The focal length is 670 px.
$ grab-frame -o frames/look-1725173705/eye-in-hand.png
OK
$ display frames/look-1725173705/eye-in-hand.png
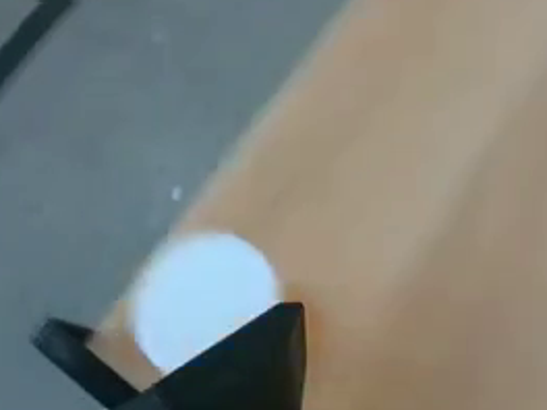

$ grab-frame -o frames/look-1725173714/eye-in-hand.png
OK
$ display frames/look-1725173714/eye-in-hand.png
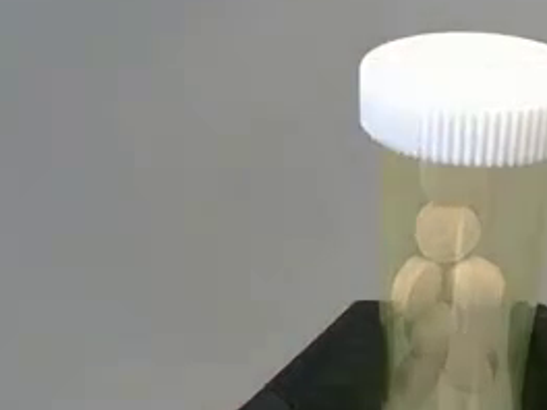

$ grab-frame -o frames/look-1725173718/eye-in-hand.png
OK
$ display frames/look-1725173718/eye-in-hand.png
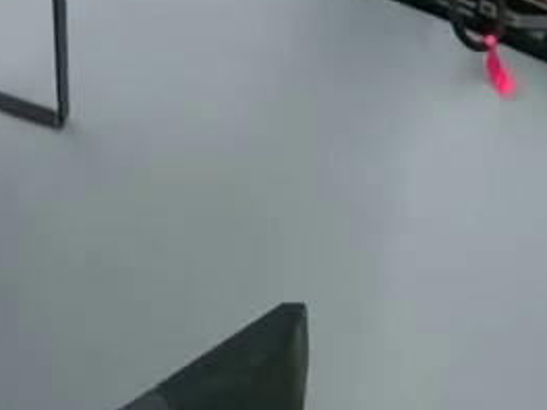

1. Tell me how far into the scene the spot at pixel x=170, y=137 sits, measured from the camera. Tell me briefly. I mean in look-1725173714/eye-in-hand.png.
Roughly 6.5 inches from the viewpoint.
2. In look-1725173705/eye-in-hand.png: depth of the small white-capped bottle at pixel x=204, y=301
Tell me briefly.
Maybe 8.0 inches.
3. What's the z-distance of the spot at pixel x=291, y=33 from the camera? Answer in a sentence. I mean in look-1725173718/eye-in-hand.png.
It's 18.5 inches away.
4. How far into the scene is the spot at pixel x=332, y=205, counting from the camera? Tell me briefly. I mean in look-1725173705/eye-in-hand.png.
Depth: 10.7 inches.
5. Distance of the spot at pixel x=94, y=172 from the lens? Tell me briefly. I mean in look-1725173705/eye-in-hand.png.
About 59.5 inches.
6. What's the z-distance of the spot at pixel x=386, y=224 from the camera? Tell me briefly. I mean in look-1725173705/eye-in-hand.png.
Maybe 10.4 inches.
